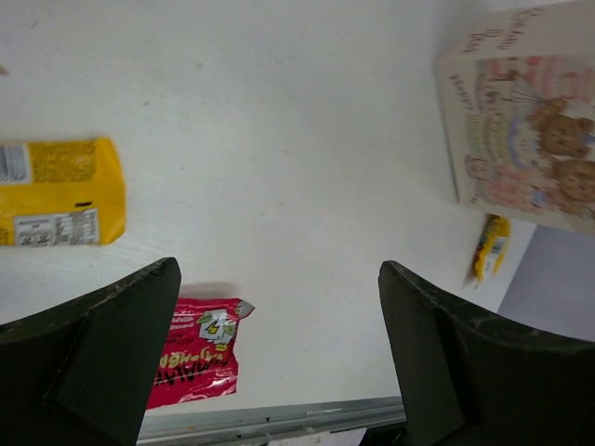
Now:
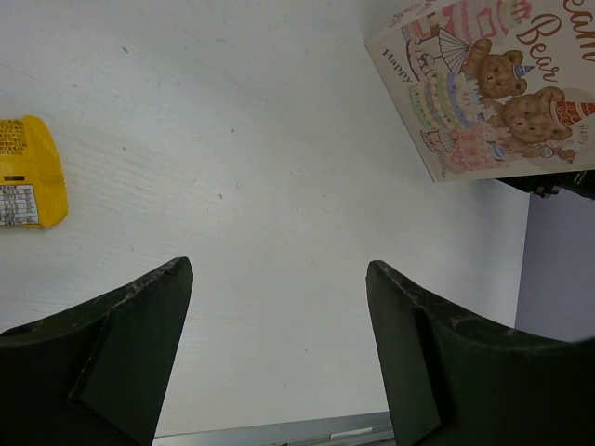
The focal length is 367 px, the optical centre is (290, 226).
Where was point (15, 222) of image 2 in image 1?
[78, 243]
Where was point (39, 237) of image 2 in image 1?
[96, 250]
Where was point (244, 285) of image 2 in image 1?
[267, 295]
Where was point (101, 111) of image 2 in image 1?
[166, 131]
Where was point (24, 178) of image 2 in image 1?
[91, 203]
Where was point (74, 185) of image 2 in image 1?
[132, 203]
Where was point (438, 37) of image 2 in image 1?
[513, 82]
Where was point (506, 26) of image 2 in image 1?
[587, 95]
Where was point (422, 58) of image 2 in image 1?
[491, 94]
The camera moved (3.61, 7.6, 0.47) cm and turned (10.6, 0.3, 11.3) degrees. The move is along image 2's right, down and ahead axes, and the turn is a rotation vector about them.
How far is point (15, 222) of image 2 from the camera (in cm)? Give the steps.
Same point in image 1: (78, 243)
Lens distortion: small
With the camera's turn undone = (78, 243) rotated by (-10.6, -0.3, -11.3) degrees = (82, 356)
Disparity in y = 356 - 222 = 134 px
Pixels from centre = 356 - 226 = 130 px
Depth = (focal length * move down - pixels from centre * move ahead) / disparity = (367 * 7.6 - 130 * 0.47) / 134 = (2789.2 - 61.1) / 134 = 2728.1 / 134 = 20.4 cm
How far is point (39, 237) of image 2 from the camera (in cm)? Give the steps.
Same point in image 1: (96, 250)
Lens distortion: small
With the camera's turn undone = (96, 250) rotated by (-10.6, -0.3, -11.3) degrees = (101, 360)
Disparity in y = 360 - 237 = 123 px
Pixels from centre = 360 - 226 = 134 px
Depth = (focal length * move down - pixels from centre * move ahead) / disparity = (367 * 7.6 - 134 * 0.47) / 123 = (2789.2 - 62.98) / 123 = 2726.22 / 123 = 22.2 cm
